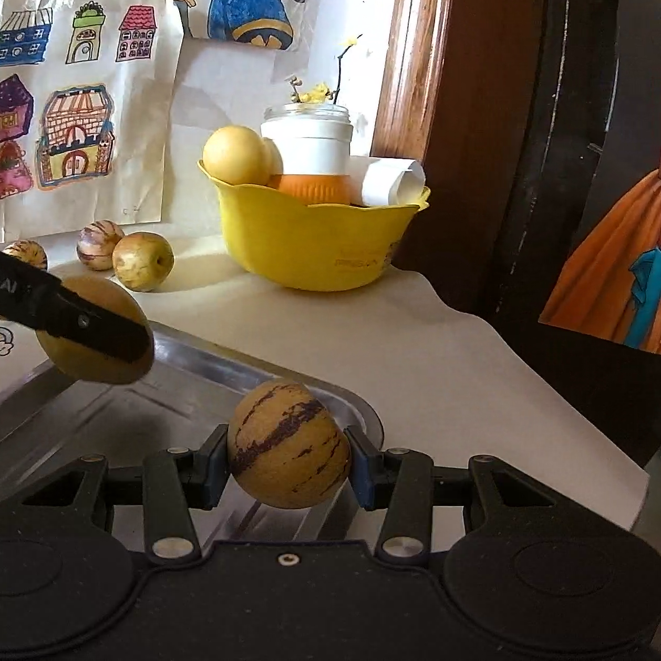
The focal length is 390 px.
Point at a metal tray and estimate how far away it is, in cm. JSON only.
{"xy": [49, 420], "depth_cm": 19.6}
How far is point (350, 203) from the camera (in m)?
0.35
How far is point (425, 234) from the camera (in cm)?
43.7
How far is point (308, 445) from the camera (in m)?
0.11
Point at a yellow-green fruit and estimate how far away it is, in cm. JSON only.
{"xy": [288, 451], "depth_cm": 10.7}
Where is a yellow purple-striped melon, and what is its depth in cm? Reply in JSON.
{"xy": [99, 237], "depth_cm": 33.2}
